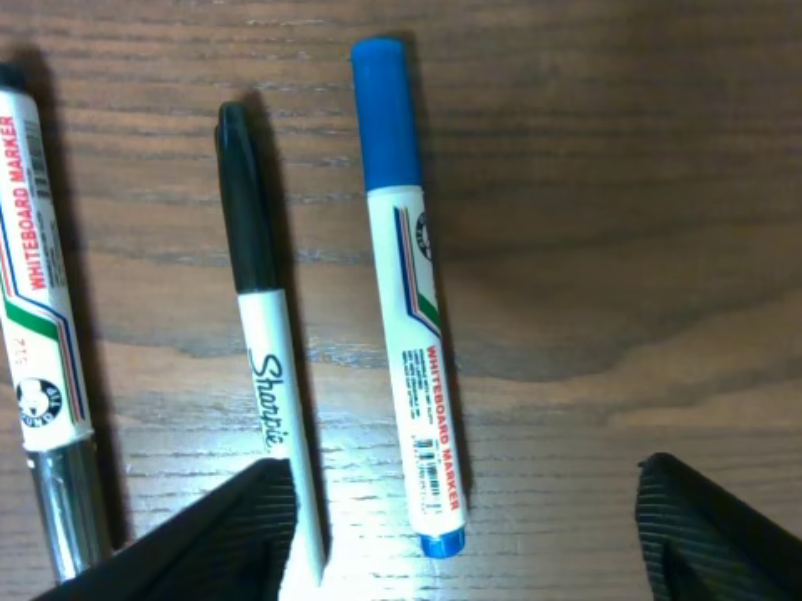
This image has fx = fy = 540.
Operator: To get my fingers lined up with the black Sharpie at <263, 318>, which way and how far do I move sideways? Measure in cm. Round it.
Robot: left: 5 cm
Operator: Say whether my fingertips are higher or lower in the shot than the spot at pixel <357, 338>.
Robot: lower
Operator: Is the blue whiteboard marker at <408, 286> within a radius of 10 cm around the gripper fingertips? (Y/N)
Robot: Y
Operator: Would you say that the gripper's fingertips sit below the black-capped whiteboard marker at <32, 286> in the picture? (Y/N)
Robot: Y
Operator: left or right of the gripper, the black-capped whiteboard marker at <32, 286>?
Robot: left
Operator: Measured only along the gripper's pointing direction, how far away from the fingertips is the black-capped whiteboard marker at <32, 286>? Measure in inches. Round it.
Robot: about 2 in
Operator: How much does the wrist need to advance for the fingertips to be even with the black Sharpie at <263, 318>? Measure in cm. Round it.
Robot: about 6 cm
